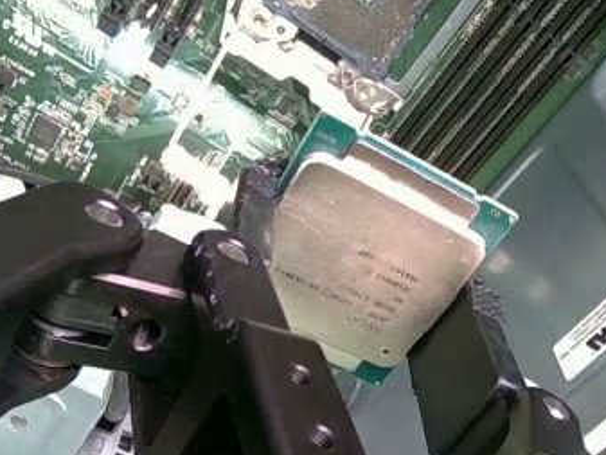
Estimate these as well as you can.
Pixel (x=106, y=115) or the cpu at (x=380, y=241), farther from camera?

Pixel (x=106, y=115).

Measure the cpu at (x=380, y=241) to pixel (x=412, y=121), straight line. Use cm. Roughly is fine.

~15 centimeters.

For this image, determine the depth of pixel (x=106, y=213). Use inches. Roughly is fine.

~4 inches.

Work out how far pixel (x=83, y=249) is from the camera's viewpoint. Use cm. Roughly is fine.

~10 centimeters.

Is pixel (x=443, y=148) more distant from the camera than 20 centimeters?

Yes.

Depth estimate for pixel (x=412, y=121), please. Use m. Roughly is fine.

~0.28 meters.

